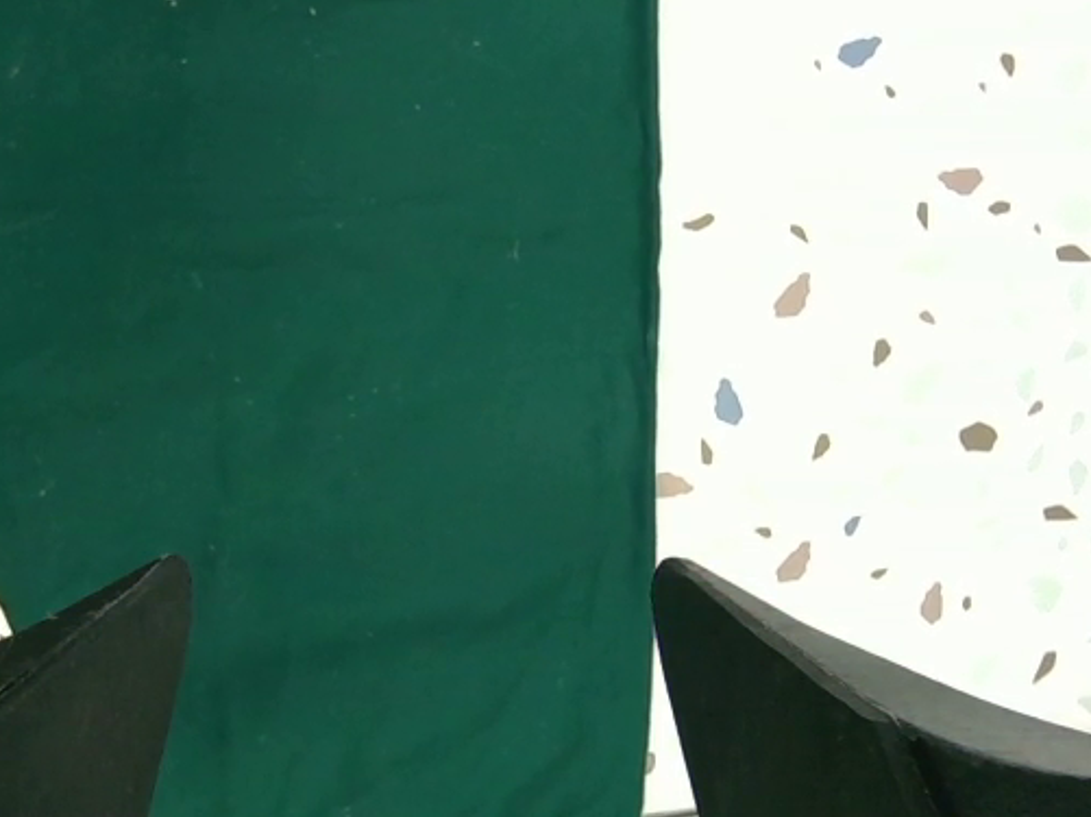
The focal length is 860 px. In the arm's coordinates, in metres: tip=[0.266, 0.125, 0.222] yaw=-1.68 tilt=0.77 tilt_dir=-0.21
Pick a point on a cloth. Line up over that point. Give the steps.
Cloth: at (234, 255)
Going straight down, the gripper lands at: (379, 464)
Gap right in the picture ≈ -0.056 m
Gap up in the picture ≈ 0.083 m
Picture right, in the arm's axes = (cos(yaw), sin(yaw)) = (cos(-1.68), sin(-1.68)) = (-0.109, -0.994)
Picture up, in the arm's axes = (-sin(yaw), cos(yaw)) = (0.994, -0.109)
Move = gap right * picture right + gap up * picture up = -0.056 * (-0.109, -0.994) + 0.083 * (0.994, -0.109) = (0.089, 0.047) m
Target = tip + move = (0.266, 0.125) + (0.089, 0.047) = (0.355, 0.172) m
Length of the move = sqrt(0.089^2 + 0.047^2) = 0.101 m
Lined up before the move (within 0.02 m)? 0.101 >= 0.02, so no
